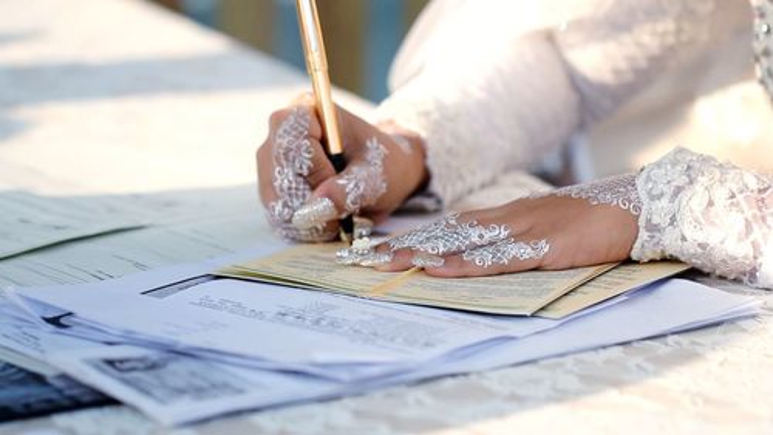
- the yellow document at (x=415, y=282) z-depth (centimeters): 110.5
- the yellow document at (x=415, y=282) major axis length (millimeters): 215
